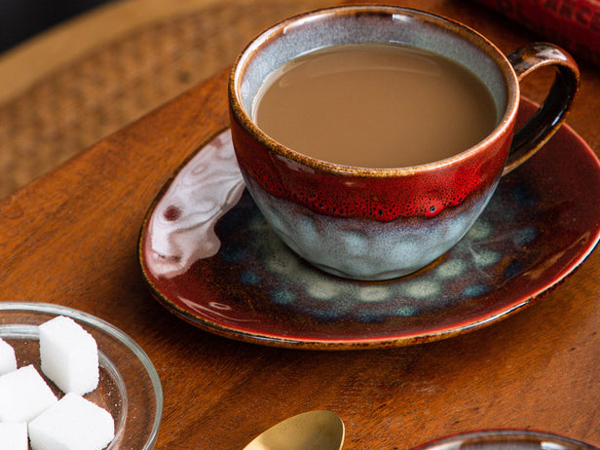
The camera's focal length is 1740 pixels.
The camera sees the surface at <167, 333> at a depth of 54.8 centimeters.
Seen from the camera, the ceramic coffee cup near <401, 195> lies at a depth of 51.5 centimeters.
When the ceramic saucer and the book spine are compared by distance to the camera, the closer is the ceramic saucer.
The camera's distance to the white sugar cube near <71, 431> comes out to 49.9 centimeters.
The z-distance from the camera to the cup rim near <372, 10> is 57.4 centimeters.
